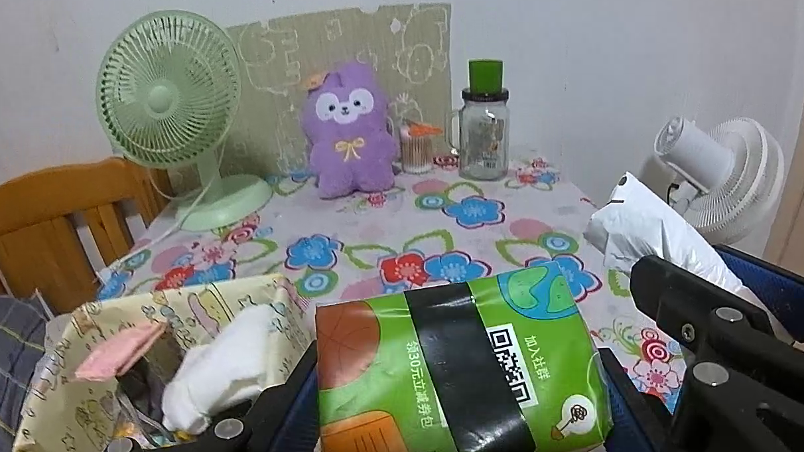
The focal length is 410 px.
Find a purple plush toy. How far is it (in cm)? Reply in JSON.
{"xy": [349, 133], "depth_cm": 58.0}
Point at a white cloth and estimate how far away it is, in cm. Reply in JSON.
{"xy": [223, 369], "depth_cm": 19.8}
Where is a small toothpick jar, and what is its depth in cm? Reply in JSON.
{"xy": [416, 147], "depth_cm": 65.3}
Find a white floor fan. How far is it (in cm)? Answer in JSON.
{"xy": [720, 170], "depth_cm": 67.9}
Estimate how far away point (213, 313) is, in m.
0.258
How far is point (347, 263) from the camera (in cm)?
45.2
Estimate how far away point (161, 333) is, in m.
0.231
